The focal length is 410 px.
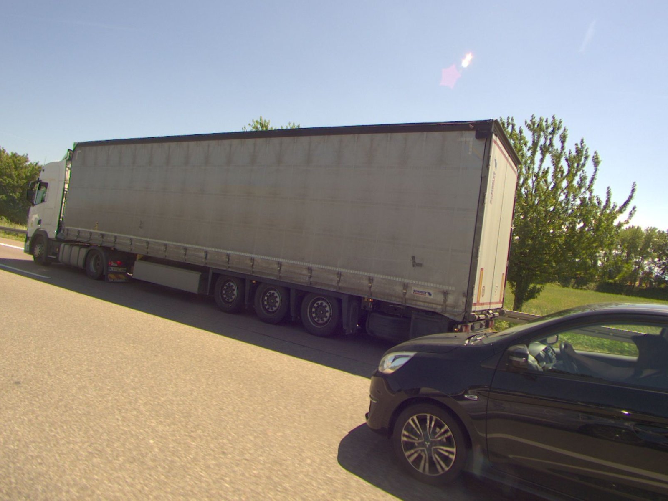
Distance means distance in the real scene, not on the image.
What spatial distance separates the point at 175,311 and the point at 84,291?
2.96 m

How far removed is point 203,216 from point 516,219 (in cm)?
714

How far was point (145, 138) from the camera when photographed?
38.4ft

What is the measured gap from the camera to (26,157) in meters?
46.9

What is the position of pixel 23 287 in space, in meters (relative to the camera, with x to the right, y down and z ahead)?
(-7.07, 0.81, 9.75)

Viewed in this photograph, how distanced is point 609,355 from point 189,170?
32.0 ft

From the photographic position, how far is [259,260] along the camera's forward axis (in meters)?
9.01

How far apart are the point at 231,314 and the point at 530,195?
266 inches

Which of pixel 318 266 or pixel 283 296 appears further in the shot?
pixel 283 296

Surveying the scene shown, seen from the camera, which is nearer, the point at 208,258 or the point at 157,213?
the point at 208,258

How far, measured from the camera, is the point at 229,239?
31.5 ft

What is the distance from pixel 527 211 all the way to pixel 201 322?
6146 mm

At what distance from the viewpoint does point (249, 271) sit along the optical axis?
30.2 ft

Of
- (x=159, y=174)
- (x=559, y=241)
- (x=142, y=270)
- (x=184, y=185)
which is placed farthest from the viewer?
(x=559, y=241)

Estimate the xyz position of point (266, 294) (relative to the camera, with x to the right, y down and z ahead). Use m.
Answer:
(-1.42, 0.92, 8.88)

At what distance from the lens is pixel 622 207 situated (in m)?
15.6

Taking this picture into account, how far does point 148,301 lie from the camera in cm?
998

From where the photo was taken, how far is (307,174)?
850cm

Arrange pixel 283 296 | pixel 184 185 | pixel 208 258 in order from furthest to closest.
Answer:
pixel 184 185
pixel 208 258
pixel 283 296

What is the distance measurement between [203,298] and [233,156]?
4.32 metres

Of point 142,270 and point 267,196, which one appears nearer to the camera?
point 267,196

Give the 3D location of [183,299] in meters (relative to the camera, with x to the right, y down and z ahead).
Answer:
(-4.01, 1.26, 11.18)

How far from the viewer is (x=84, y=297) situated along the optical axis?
9361 mm
